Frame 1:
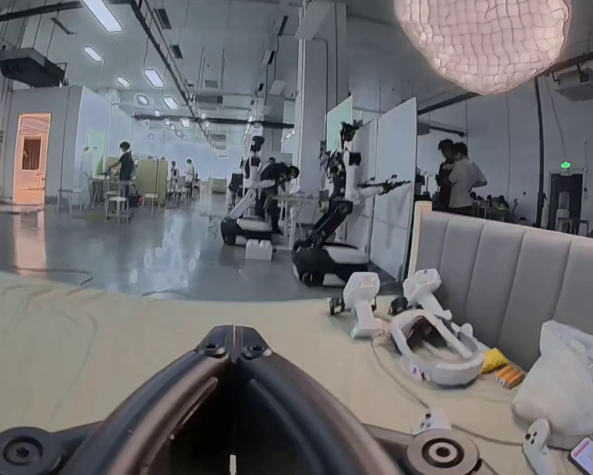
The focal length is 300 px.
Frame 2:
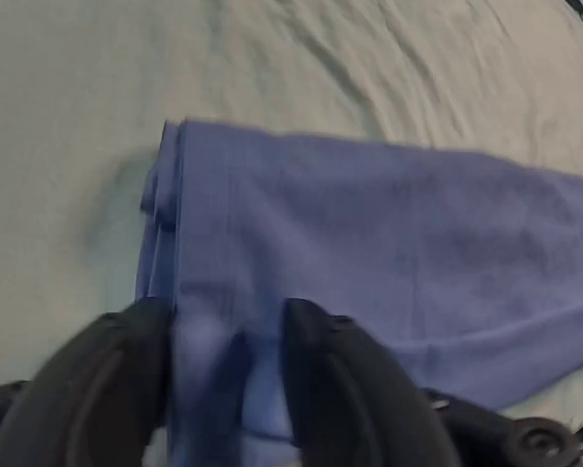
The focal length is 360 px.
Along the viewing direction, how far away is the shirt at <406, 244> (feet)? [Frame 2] 0.6
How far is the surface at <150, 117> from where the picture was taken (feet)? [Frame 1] 20.5
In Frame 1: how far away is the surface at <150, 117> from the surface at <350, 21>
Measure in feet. 17.5
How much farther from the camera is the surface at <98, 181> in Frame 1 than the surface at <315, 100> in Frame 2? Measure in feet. 17.9
